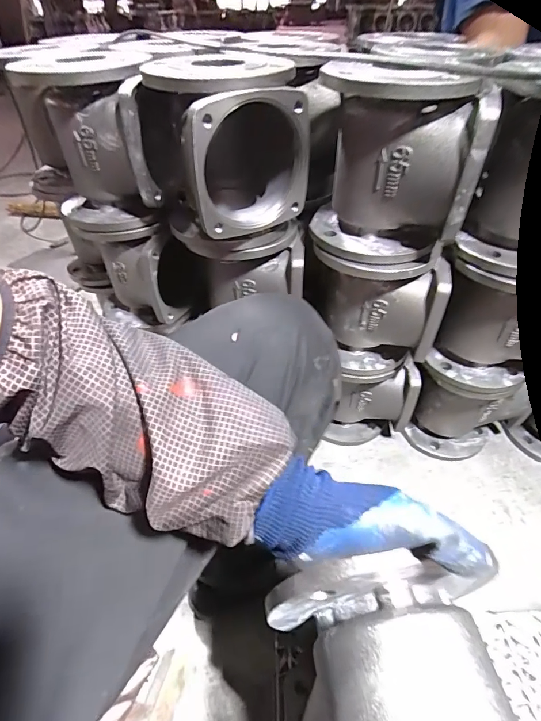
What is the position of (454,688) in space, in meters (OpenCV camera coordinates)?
(0.108, 0.193, 0.232)

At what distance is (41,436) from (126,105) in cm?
40.4

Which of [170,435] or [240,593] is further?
[240,593]

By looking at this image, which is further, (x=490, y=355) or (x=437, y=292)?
(x=490, y=355)

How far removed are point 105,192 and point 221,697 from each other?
69.9cm

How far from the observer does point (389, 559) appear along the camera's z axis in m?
0.25

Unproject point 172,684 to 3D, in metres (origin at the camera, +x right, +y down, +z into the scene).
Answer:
(-0.123, 0.408, 0.498)

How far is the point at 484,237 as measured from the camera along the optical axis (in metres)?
0.51

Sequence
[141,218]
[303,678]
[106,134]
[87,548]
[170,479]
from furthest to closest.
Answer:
[141,218] > [106,134] > [303,678] > [87,548] > [170,479]

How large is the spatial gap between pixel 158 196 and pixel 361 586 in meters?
0.52

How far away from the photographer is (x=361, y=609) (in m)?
0.28

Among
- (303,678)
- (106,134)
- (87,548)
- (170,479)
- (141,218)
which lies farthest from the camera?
(141,218)

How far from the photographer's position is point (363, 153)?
476 millimetres

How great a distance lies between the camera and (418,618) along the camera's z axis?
0.828 ft

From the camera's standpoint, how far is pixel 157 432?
23.2cm

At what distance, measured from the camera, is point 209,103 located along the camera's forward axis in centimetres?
40.4

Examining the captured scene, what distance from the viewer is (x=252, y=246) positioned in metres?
0.54

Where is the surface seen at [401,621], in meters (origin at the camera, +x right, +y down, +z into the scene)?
(0.084, 0.167, 0.253)

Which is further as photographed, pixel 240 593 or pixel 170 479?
pixel 240 593

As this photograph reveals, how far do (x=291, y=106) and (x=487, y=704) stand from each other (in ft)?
1.75

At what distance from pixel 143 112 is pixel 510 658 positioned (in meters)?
0.84

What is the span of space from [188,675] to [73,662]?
0.36m

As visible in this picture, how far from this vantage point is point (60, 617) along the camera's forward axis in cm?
25.0
